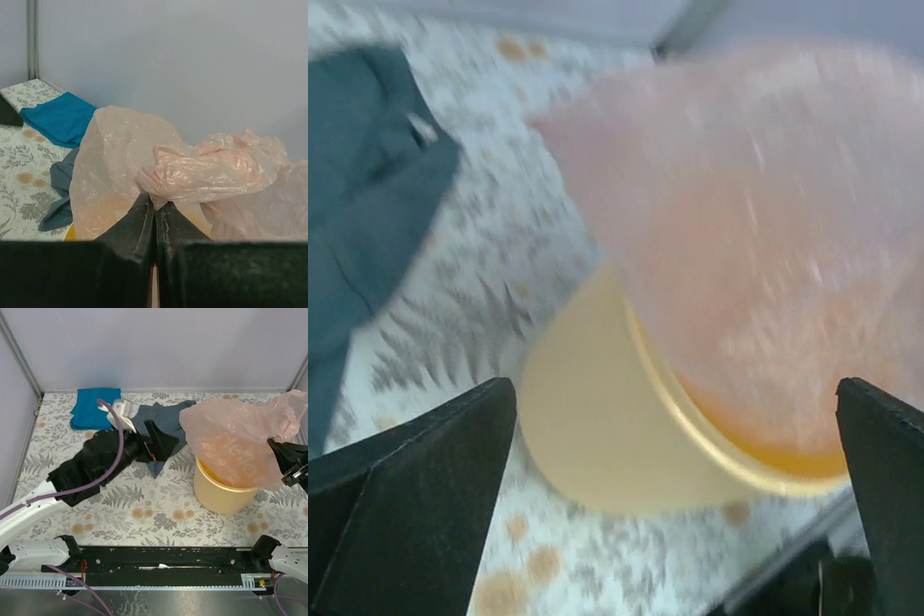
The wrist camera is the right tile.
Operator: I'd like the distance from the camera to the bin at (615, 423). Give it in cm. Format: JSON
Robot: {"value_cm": 36}
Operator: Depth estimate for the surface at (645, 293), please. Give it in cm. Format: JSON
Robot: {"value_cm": 27}
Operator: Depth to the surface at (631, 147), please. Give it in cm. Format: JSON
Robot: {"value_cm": 24}
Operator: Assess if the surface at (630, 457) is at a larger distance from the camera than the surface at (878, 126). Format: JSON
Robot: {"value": true}
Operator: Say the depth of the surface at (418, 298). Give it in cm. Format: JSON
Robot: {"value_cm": 51}
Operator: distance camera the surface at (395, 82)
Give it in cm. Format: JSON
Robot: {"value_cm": 57}
